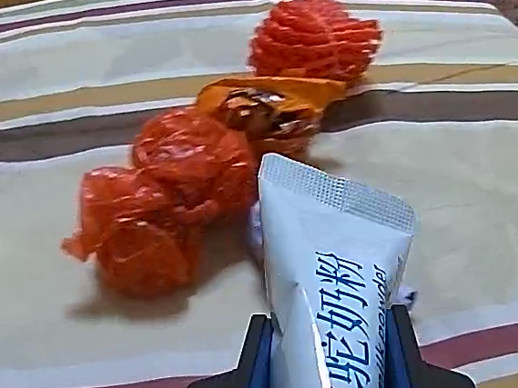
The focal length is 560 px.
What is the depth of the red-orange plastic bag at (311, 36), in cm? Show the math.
Actual size ≈ 6.1 cm
Edges: (257, 30), (379, 45)
Size in the image = sqrt((379 - 257)^2 + (45 - 30)^2) = 123 px
Distance = focal length * actual size / size in the image = 560 * 6.1 / 123 = 27.8 cm
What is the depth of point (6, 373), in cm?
16.6
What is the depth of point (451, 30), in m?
0.373
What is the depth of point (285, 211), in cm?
12.6
